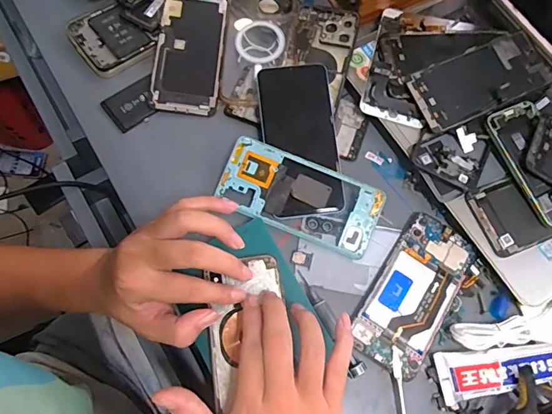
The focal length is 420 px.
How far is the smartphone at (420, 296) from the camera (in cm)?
41.2
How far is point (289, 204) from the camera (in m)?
0.418
